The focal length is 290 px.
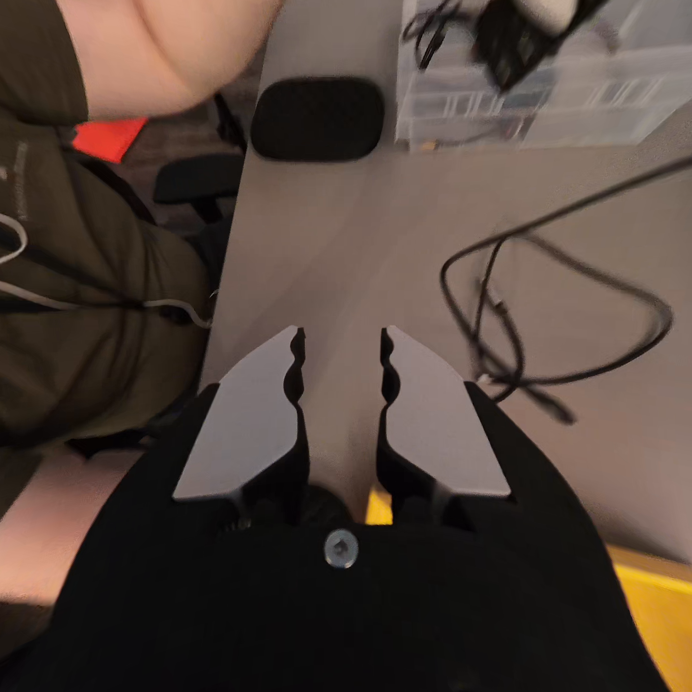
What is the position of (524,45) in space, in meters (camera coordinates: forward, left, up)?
(0.165, -0.101, 0.171)

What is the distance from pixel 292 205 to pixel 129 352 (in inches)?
11.07

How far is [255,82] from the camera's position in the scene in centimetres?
145.0

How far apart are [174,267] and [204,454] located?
43.3 centimetres

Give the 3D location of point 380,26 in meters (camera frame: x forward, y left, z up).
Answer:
(0.437, -0.052, 0.480)

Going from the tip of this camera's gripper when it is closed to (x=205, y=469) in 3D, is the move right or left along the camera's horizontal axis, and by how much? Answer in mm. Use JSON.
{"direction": "left", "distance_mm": 31}

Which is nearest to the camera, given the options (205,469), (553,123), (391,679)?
(391,679)

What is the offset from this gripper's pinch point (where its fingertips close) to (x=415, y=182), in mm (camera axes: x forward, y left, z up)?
(227, -91, 204)

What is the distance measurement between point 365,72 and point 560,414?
1.702 ft

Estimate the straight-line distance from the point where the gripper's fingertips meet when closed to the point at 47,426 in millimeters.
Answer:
360

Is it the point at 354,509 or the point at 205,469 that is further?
the point at 354,509

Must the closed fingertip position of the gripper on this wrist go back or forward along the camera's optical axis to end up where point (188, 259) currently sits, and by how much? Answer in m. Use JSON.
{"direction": "forward", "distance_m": 0.302}

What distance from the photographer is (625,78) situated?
0.270 m

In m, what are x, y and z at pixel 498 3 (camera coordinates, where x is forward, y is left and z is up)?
(0.164, -0.086, 0.194)

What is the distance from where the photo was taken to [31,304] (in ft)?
0.890

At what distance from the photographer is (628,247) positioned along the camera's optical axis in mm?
318

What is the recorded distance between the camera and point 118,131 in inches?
55.99

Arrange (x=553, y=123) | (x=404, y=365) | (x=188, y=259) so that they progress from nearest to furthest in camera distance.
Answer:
(x=404, y=365)
(x=553, y=123)
(x=188, y=259)

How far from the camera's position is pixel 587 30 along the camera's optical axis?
380 millimetres

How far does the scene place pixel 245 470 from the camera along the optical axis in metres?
0.067

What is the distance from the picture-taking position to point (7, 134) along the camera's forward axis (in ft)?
0.837

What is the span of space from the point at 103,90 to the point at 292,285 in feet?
0.832

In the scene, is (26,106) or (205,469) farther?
(26,106)

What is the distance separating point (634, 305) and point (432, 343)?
0.211 m

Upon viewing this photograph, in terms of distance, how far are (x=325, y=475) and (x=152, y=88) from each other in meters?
0.437

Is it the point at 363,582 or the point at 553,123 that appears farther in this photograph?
the point at 553,123

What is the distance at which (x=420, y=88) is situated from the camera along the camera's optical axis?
294 millimetres
